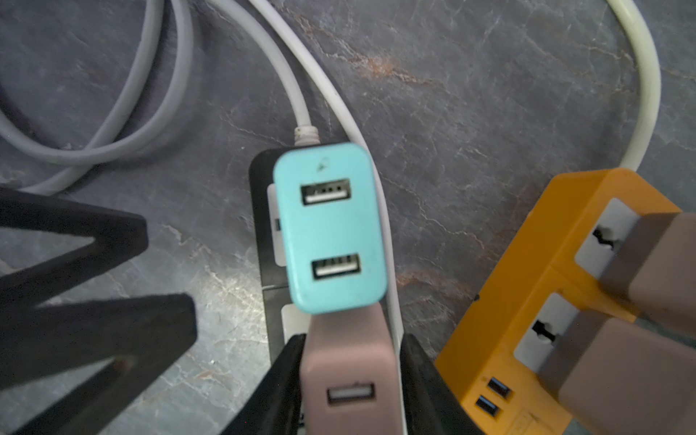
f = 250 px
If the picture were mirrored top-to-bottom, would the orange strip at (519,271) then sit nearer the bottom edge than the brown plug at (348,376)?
Yes
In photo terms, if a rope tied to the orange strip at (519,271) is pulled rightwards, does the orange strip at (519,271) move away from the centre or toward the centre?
Away from the centre
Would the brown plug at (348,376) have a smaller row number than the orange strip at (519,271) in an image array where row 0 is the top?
No
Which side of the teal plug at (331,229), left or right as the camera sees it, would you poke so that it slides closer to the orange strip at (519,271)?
Left
